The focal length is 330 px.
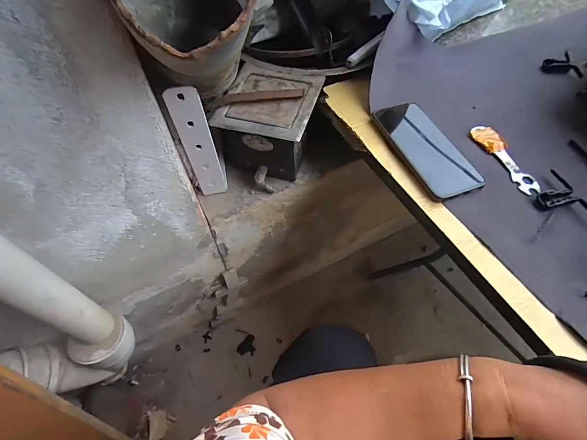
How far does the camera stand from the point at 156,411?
0.715 metres

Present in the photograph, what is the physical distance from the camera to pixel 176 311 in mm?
660

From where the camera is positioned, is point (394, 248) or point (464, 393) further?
point (394, 248)

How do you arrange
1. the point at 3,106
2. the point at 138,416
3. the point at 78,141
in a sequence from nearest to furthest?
the point at 3,106 < the point at 78,141 < the point at 138,416

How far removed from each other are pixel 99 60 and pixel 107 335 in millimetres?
401

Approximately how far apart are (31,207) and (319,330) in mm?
340

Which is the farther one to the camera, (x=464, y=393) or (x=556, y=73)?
(x=556, y=73)

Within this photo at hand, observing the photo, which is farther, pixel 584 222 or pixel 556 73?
pixel 556 73

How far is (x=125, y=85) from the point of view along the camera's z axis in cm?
28.9

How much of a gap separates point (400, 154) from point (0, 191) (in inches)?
17.35

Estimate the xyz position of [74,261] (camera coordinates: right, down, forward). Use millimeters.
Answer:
(-278, 52, 415)

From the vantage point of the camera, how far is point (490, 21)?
0.805 m

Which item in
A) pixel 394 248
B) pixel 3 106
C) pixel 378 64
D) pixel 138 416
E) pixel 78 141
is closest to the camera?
pixel 3 106

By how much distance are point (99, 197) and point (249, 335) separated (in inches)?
21.24

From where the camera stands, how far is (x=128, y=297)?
1.789ft

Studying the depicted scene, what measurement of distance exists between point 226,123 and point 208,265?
268 millimetres

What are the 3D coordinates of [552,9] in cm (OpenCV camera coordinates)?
(65.6, -53.3, 82.9)

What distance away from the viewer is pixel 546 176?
0.422m

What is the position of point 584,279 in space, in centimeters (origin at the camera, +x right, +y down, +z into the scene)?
(30.4, 6.2, 34.3)

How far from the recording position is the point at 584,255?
1.183 feet

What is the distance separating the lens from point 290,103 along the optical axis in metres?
0.464

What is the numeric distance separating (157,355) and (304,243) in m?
0.438

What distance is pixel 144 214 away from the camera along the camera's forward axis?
41.7 cm
